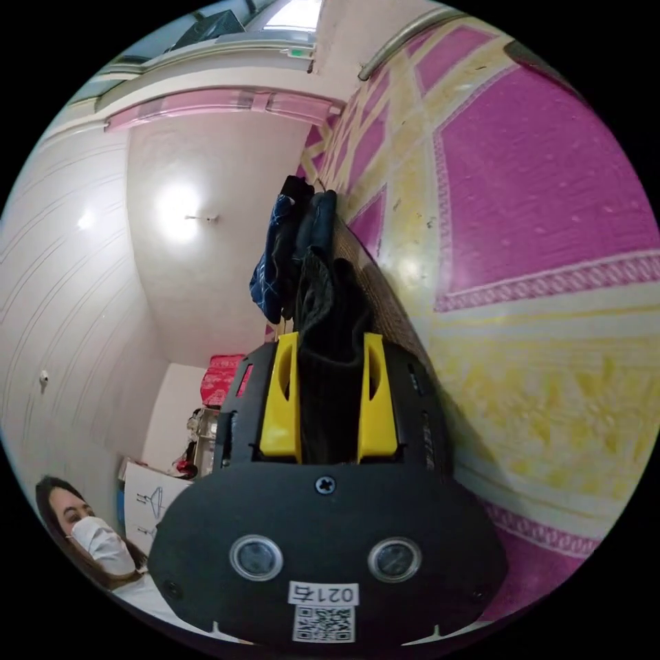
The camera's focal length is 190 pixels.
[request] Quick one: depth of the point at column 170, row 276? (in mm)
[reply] About 2000 millimeters
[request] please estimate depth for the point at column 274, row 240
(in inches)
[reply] About 15.8 inches
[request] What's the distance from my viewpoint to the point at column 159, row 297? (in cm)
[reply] About 215.3 centimeters
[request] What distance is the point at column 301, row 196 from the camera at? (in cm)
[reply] About 39.8 centimeters
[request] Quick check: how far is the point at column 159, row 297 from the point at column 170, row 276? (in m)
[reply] About 0.473 meters
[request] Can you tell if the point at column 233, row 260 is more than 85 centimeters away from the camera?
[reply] Yes
